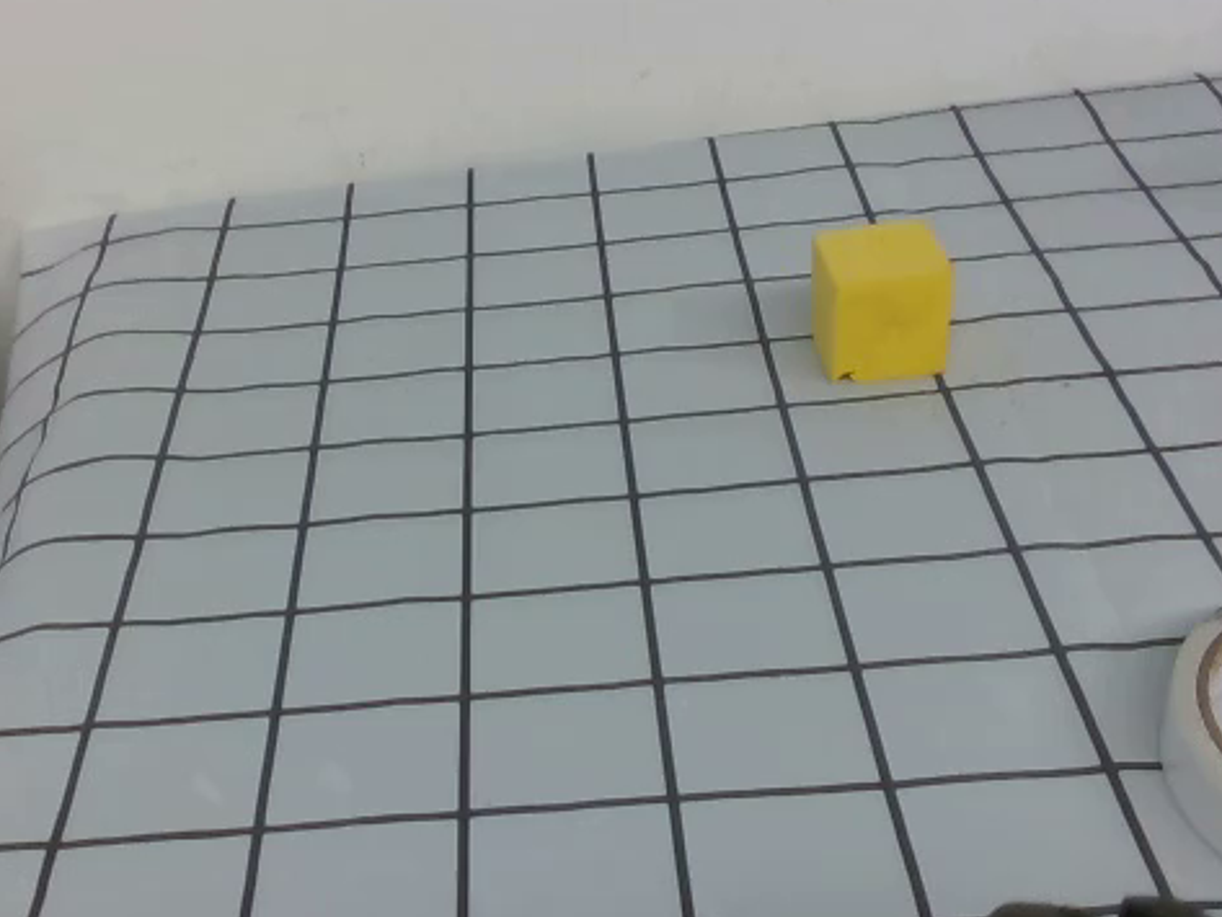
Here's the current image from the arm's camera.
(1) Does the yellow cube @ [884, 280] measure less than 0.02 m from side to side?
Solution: No.
